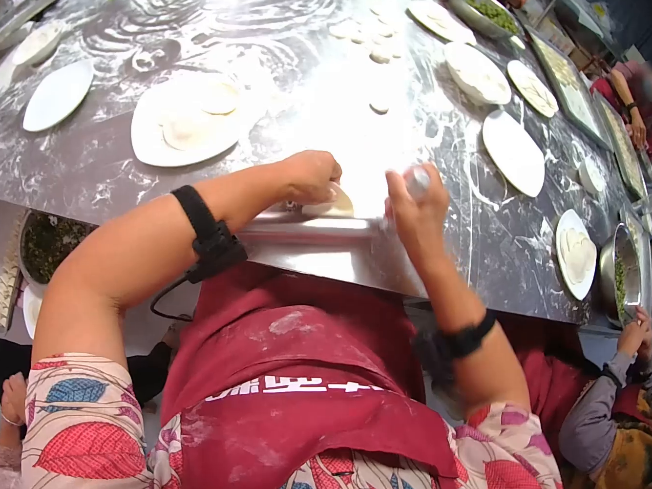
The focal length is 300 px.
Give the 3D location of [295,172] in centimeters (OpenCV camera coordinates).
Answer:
(-3.1, -7.4, 30.0)

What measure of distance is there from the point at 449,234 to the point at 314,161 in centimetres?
25.5

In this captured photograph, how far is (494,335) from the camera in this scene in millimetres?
316

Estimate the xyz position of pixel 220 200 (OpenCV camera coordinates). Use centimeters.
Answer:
(-9.1, -3.9, 24.7)

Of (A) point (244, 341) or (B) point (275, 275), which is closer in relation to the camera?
(A) point (244, 341)

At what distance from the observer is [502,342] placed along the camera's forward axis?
12.25 inches

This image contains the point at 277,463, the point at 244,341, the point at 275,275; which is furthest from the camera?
the point at 275,275

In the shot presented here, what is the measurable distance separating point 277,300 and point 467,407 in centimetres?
31.5

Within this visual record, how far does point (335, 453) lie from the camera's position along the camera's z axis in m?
0.198

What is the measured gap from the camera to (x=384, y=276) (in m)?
0.421

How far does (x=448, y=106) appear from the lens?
1.714ft

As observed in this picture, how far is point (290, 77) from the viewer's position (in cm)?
46.5

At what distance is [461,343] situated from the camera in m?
0.320

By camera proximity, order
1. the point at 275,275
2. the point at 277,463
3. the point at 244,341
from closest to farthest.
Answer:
the point at 277,463 < the point at 244,341 < the point at 275,275

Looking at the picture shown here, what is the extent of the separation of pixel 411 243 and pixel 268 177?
17.5 cm

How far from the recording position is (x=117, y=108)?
0.384m

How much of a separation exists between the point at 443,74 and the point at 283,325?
605mm

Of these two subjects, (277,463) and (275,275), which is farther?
(275,275)

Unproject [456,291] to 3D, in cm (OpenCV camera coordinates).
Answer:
(15.3, 5.3, 32.1)

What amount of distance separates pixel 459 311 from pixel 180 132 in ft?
1.468

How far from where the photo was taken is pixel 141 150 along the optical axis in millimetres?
368

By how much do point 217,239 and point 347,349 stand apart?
208mm
